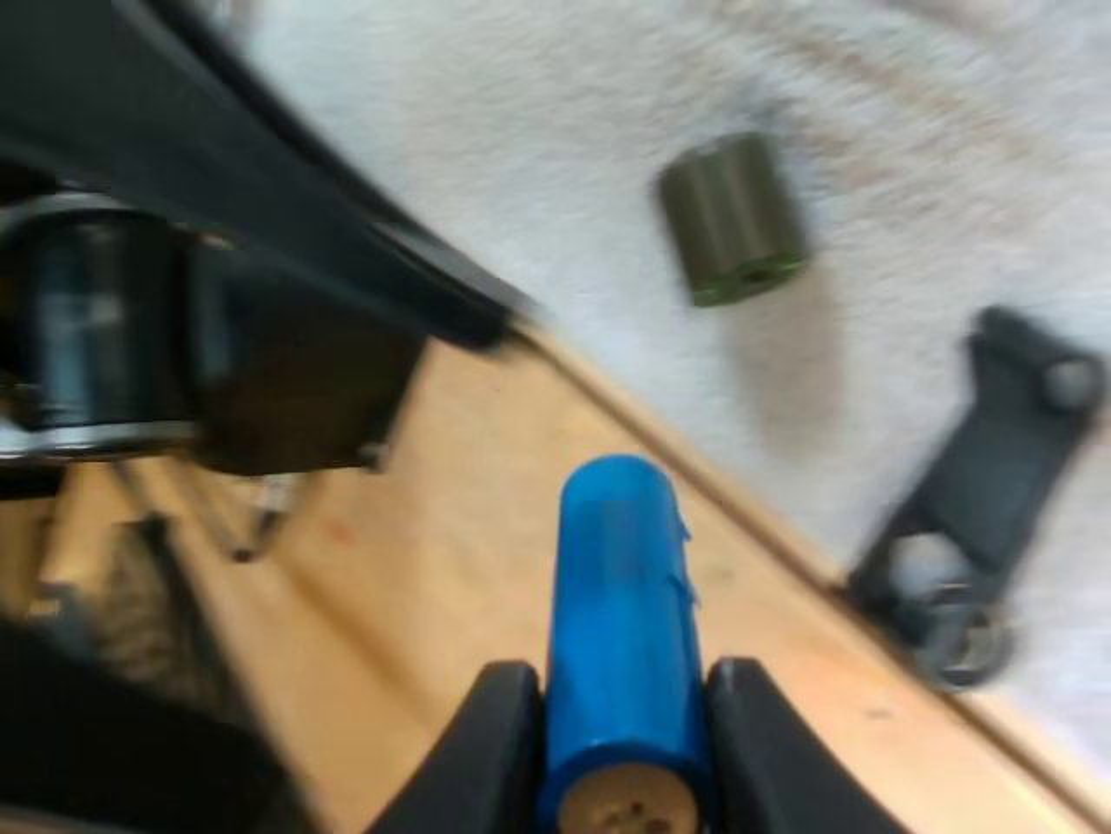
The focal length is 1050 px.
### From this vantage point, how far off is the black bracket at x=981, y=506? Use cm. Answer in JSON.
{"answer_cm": 28.7}

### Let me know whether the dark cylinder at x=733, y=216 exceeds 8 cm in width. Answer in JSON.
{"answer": false}

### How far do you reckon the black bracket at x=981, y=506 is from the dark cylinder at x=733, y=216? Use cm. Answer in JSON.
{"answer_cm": 10.9}

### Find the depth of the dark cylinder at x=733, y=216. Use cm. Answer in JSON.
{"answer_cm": 31.5}

